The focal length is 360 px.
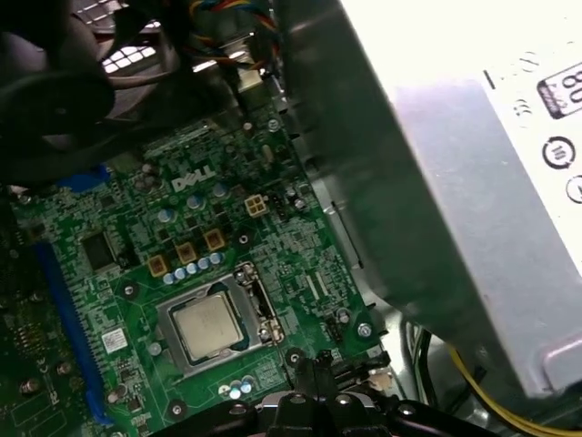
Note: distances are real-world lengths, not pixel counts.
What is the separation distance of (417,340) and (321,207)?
0.093 m

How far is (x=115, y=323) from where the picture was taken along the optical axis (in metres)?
0.213

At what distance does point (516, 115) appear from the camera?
7.2 cm

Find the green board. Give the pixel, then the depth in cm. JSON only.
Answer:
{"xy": [136, 273], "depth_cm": 21.5}

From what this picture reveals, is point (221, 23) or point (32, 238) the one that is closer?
point (221, 23)

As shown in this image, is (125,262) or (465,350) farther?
(125,262)

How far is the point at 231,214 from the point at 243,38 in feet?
0.313

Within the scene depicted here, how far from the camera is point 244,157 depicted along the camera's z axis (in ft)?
0.714

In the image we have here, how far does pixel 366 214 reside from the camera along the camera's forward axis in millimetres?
143

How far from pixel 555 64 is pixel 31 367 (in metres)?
0.227

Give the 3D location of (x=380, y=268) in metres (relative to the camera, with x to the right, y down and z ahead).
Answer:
(0.042, 0.020, 0.165)

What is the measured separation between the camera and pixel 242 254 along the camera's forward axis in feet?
0.700

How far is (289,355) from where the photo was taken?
0.683ft

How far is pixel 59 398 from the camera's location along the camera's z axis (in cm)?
17.9

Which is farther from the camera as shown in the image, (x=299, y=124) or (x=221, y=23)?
(x=299, y=124)

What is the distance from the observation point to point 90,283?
215mm

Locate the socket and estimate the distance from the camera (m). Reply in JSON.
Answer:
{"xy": [213, 322], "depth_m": 0.205}

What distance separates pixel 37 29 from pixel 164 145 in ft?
0.395

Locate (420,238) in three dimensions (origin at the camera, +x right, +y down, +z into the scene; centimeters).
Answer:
(3.3, 0.4, 9.0)
